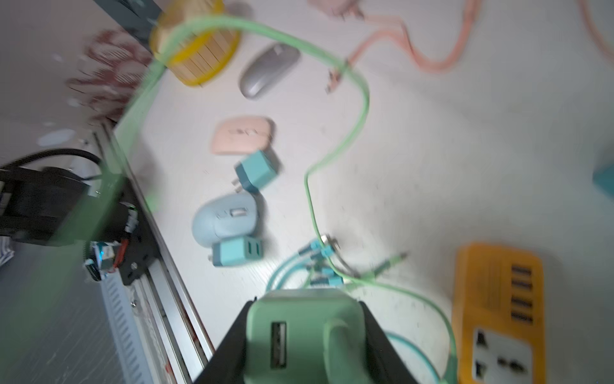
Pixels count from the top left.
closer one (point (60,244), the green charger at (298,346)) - The green charger at (298,346)
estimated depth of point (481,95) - 24.2 cm
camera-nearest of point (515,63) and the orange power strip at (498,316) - The orange power strip at (498,316)
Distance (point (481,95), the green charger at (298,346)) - 30.2 cm
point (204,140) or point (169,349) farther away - Point (204,140)
